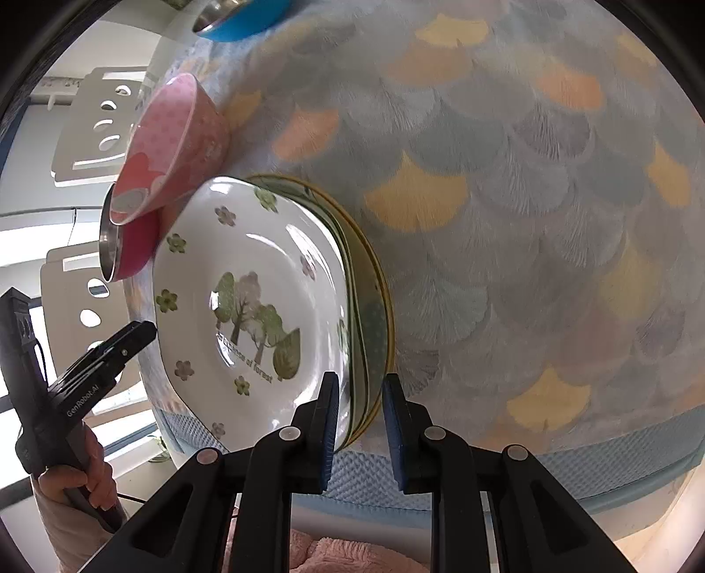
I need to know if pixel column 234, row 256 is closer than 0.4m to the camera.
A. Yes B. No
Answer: A
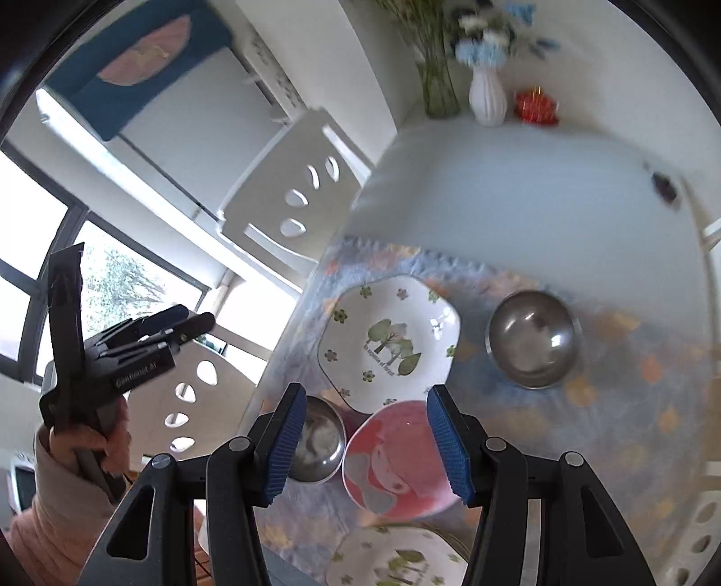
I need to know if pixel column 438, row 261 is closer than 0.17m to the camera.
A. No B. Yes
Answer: A
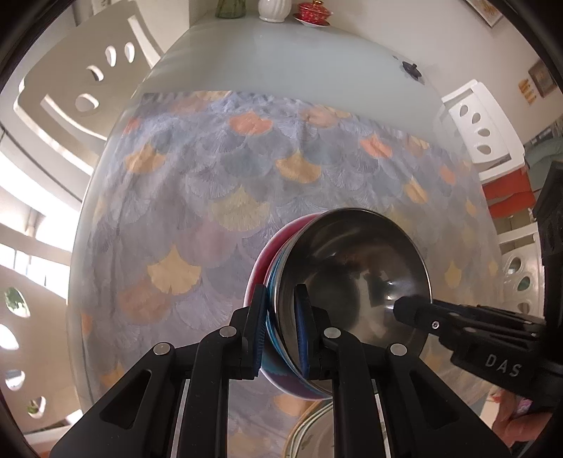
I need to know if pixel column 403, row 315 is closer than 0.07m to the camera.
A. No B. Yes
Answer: A
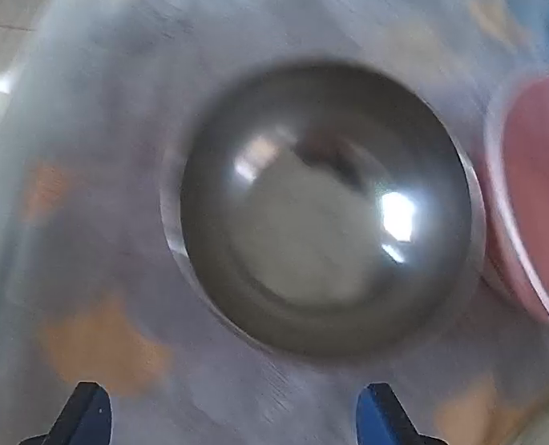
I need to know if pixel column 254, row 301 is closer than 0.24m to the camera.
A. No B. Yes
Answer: B
